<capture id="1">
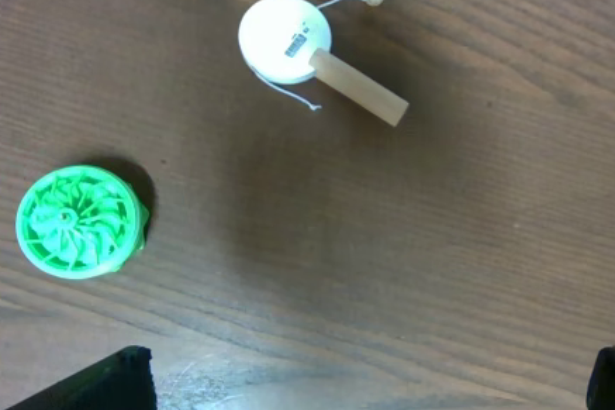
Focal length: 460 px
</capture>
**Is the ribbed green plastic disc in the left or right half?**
Left.

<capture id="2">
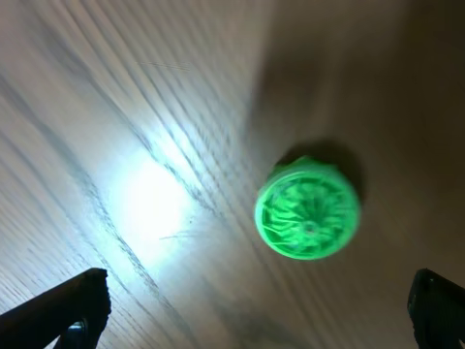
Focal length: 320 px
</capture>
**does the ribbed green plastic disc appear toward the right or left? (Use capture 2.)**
Right.

